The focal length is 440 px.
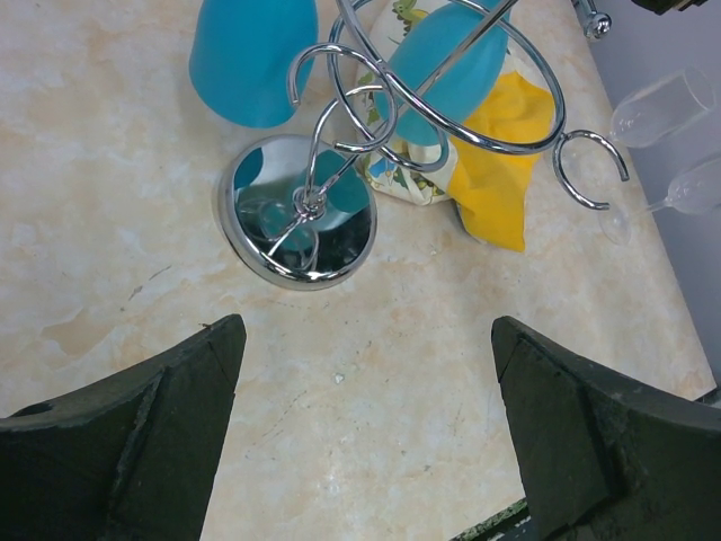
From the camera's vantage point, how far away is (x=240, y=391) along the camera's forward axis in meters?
0.343

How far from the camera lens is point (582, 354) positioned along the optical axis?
0.533 metres

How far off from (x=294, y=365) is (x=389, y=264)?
0.454 feet

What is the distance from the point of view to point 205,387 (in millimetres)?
116

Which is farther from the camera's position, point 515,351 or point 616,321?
point 616,321

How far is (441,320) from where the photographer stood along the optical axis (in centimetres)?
44.9

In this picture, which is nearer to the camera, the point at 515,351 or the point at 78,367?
the point at 515,351

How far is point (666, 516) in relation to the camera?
0.214ft

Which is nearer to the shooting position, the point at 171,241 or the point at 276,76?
the point at 276,76

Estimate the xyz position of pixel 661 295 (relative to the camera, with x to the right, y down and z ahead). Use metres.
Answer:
(0.437, 0.036, 0.644)

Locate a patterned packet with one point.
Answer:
(411, 180)

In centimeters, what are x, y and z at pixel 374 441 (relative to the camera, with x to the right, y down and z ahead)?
(0.7, 14.8, 38.3)

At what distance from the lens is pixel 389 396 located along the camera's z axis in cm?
40.0

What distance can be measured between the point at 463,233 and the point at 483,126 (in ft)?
0.424

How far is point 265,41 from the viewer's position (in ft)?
0.859

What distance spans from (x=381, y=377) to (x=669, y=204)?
1.493ft

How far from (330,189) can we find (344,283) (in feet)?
0.287

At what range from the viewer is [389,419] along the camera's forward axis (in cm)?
39.4
